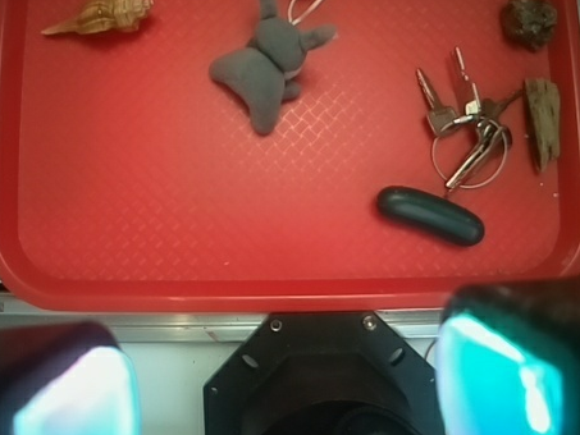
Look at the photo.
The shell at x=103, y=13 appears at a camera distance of 0.266 m.
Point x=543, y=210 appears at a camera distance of 0.289 m.
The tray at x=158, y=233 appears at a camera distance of 0.285 m.
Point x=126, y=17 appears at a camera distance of 0.266 m.
